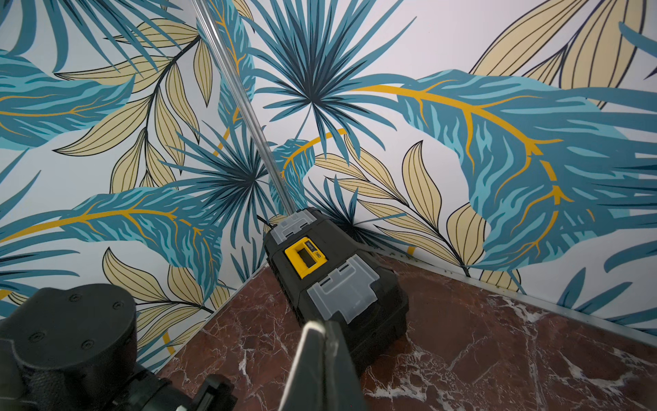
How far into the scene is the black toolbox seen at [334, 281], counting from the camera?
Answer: roughly 18.6 inches
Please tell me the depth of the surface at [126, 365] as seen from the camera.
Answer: roughly 6.8 inches
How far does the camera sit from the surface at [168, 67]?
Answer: roughly 25.1 inches
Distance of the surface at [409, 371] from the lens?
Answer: roughly 18.5 inches
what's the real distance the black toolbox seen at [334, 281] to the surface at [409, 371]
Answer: roughly 9.1 inches
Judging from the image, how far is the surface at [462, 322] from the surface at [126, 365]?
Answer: roughly 22.9 inches
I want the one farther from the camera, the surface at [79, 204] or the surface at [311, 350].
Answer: the surface at [79, 204]
